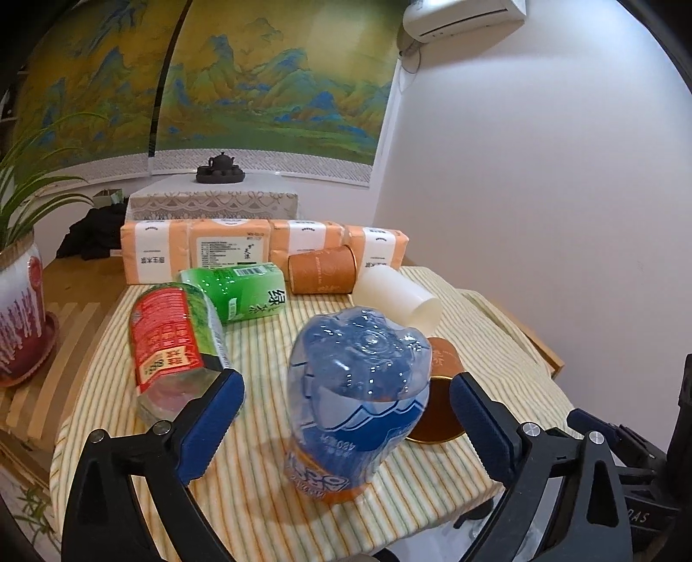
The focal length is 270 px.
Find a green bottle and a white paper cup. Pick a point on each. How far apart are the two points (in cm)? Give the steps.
Green bottle: pixel (241, 291), depth ≈ 26.6 cm
White paper cup: pixel (380, 287), depth ≈ 30.6 cm
Offset in the image plane ≈ 15.0 cm
Depth offset = 30.6 − 26.6 = 4.0 cm
Straight-line distance = √(offset in the image plane² + depth offset²) = √(15.0² + 4.0²) = 15.5 cm
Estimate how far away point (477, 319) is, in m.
0.41
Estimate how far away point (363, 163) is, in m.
1.69
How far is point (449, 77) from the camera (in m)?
1.05
